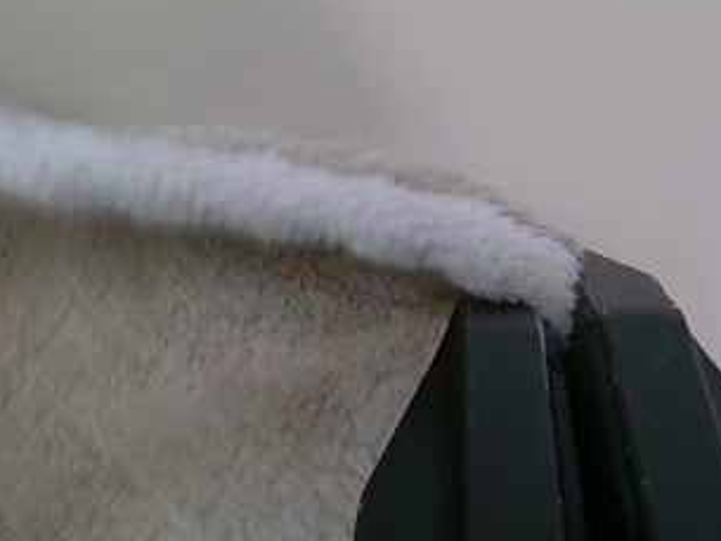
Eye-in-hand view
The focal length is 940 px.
depth from camera for point (575, 386)
Give it in centimeters. Reply in plain English.
Answer: The range from the camera to point (575, 386) is 7.4 cm.
Can you tell how far point (585, 539) is from the camera, in centimeters? Reply in plain English.
Answer: The range from the camera to point (585, 539) is 6.6 cm.
I'm wondering how far point (277, 379) is from point (93, 374). Give it in centimeters. Reply in plain English.
Answer: Going straight from point (93, 374) to point (277, 379) covers 2.1 cm.
Point (105, 315) — depth, in centimeters? Reply in plain English.
Answer: From where the picture was taken, point (105, 315) is about 10.3 cm away.
I need to know: is point (277, 379) over 20 cm from the camera? True or false?
Answer: False
Does point (93, 374) appear closer to the camera than point (443, 204) in this picture? True or false?
Answer: False
